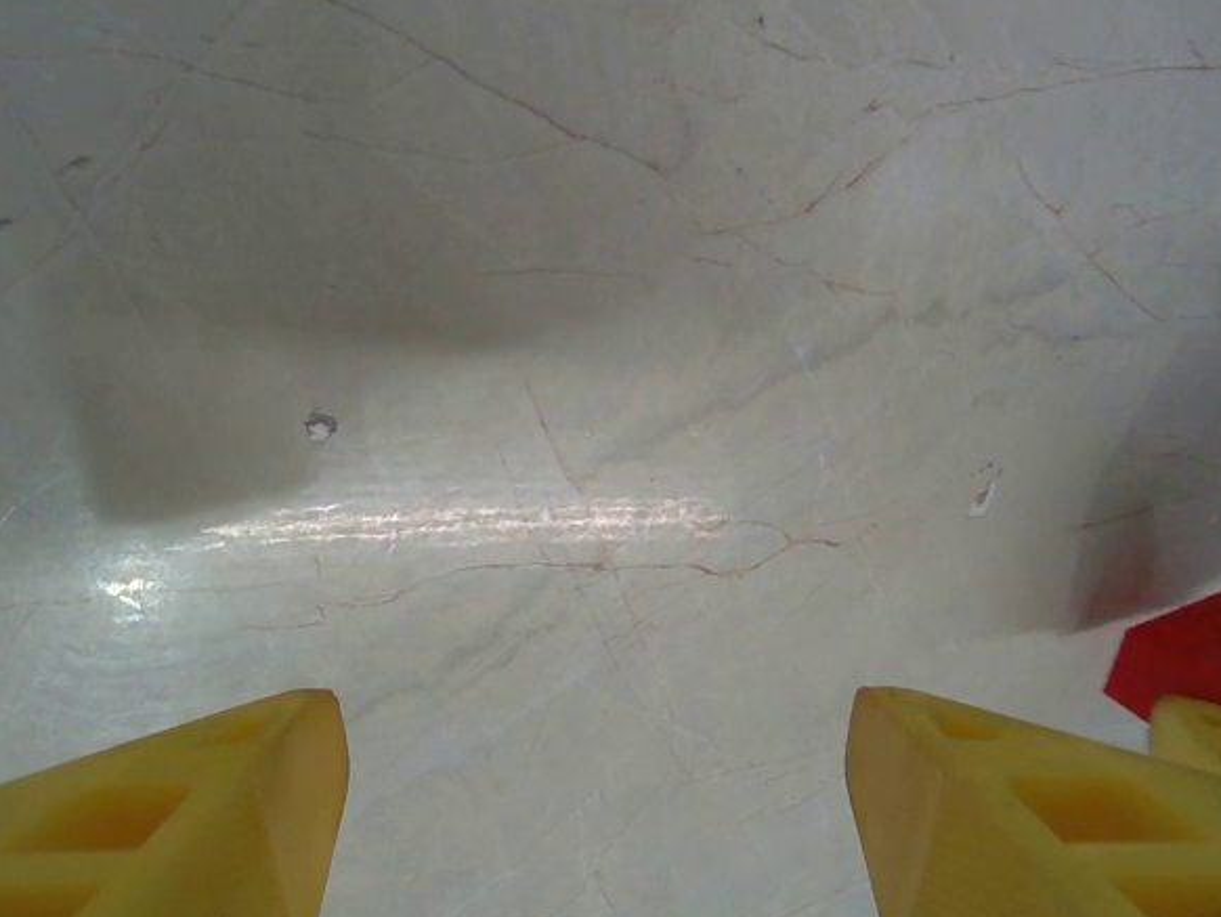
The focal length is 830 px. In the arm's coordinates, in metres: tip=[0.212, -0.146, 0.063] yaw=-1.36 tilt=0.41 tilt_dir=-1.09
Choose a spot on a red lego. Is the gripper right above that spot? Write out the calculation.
Red lego: at (1209, 647)
Going straight down, the gripper lands at: (476, 544)
Gap right in the picture ≈ 0.160 m
Gap up in the picture ≈ -0.047 m
Picture right, in the arm's axes = (cos(yaw), sin(yaw)) = (cos(-1.36), sin(-1.36)) = (0.209, -0.978)
Picture up, in the arm's axes = (-sin(yaw), cos(yaw)) = (0.978, 0.209)
Move = gap right × picture right + gap up × picture up = 0.160 × (0.209, -0.978) + (-0.047) × (0.978, 0.209) = (-0.013, -0.166) m
Goal = tip + move = (0.212, -0.146) + (-0.013, -0.166) = (0.199, -0.312) m
Length of the move = √((-0.013)² + (-0.166)²) = 0.167 m
Lined up (within 0.02 m)? 0.167 ≥ 0.02, so no
